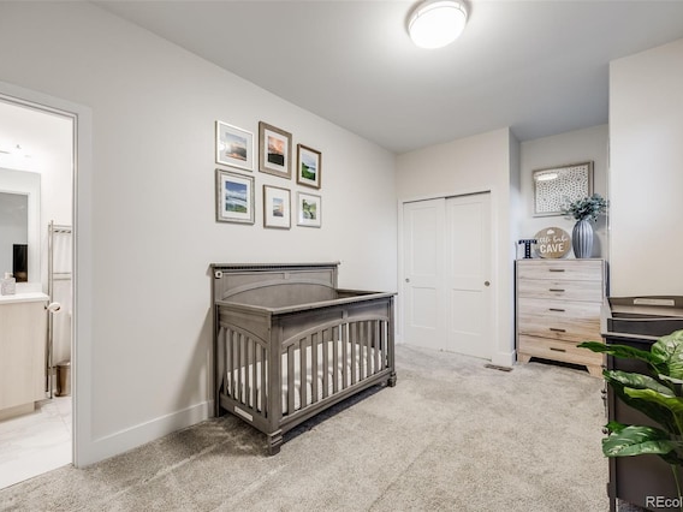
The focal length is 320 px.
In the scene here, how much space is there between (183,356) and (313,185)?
6.09 feet

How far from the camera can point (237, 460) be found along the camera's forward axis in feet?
5.78

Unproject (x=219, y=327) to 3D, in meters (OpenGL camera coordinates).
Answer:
(-0.88, -0.51, -2.28)

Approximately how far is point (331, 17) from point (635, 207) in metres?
2.41

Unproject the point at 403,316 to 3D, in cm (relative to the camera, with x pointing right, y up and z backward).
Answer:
(84, -83, -435)

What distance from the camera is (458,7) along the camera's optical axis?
1.72m

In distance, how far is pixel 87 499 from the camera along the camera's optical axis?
4.81 ft

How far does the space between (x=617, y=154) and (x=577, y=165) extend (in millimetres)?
1379

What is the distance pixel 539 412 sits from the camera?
2.31 meters

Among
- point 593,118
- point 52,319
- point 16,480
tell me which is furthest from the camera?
point 593,118

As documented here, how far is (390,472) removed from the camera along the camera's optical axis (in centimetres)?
166

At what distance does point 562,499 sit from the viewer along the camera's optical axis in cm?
147

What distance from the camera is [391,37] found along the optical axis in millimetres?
2046

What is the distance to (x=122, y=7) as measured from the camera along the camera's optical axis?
180 cm

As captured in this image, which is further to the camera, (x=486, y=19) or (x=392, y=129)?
(x=392, y=129)

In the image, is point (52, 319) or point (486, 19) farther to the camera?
point (52, 319)

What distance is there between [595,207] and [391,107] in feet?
7.45

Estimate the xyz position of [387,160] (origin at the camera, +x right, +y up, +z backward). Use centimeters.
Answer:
(61, 127, -425)

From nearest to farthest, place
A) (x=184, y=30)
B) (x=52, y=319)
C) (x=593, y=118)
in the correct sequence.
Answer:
(x=184, y=30) → (x=52, y=319) → (x=593, y=118)

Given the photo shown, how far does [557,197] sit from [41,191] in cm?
516

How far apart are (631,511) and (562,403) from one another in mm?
1116

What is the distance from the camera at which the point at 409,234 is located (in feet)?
14.1
